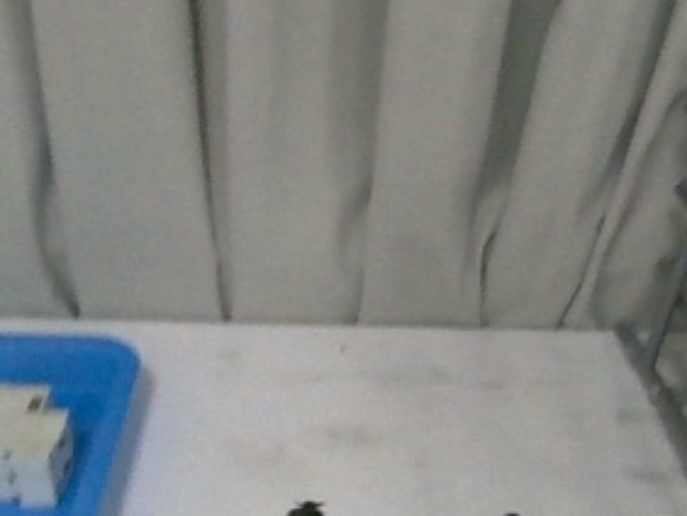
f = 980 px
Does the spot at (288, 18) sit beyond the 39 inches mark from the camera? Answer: No
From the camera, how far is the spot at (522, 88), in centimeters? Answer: 59.2 centimeters
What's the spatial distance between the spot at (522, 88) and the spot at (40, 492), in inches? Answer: 14.3 inches
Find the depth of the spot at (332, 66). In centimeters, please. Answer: 57.4 centimeters
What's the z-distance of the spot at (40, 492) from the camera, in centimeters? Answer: 52.1 centimeters
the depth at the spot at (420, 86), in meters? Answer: 0.572 meters
